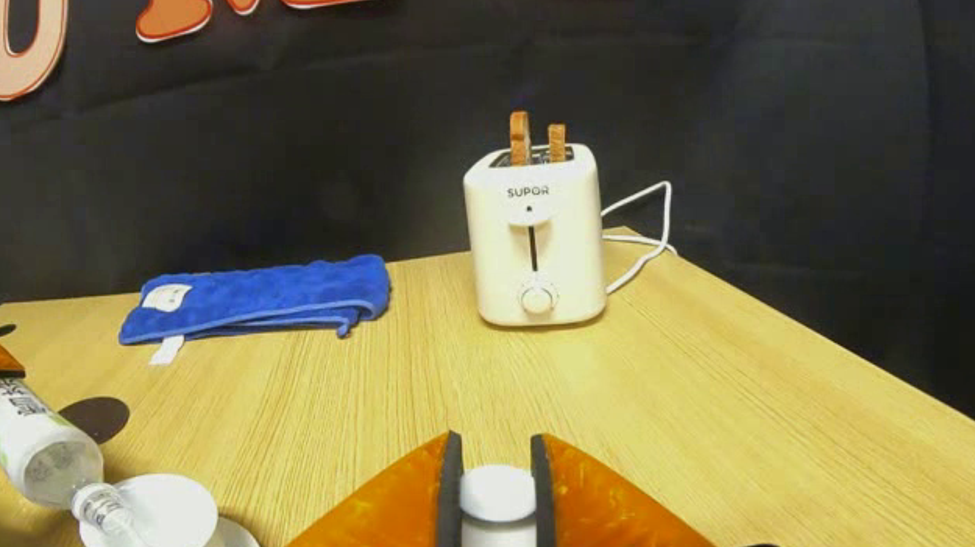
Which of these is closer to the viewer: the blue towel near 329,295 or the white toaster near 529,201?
The white toaster, I think.
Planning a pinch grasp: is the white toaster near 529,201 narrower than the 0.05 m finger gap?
no
